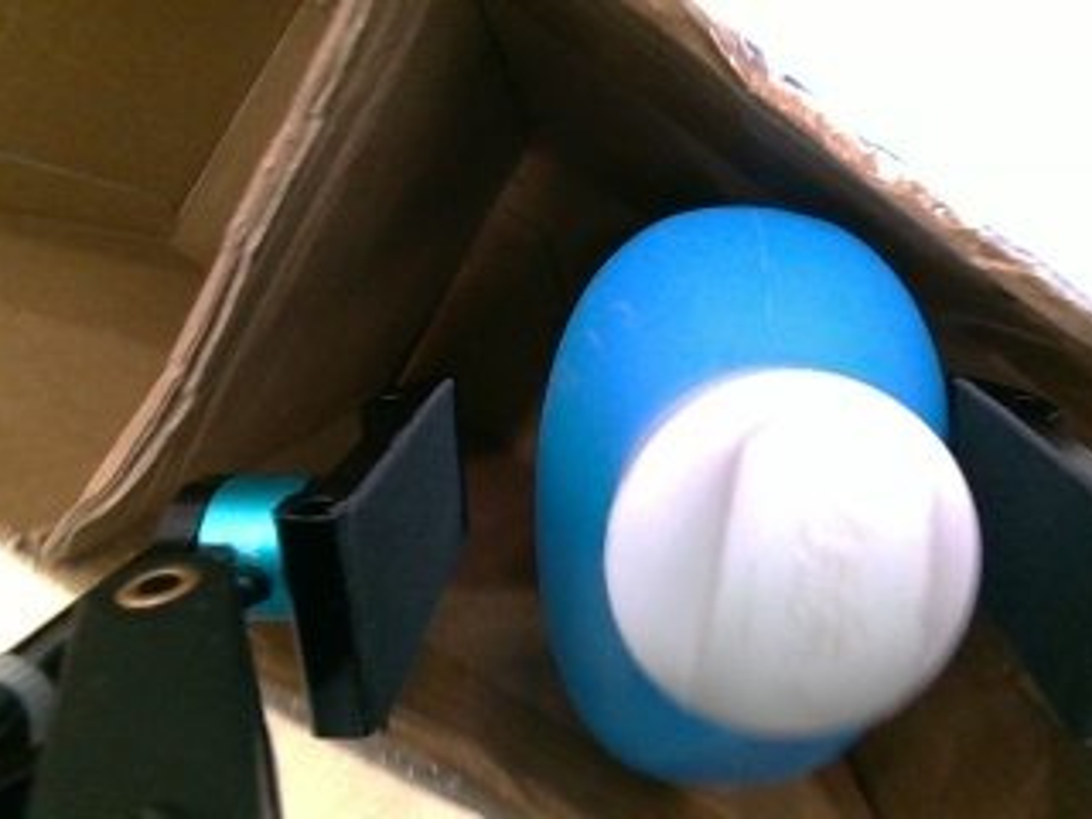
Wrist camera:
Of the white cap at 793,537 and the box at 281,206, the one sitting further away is the box.
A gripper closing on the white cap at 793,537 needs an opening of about 3.0cm.
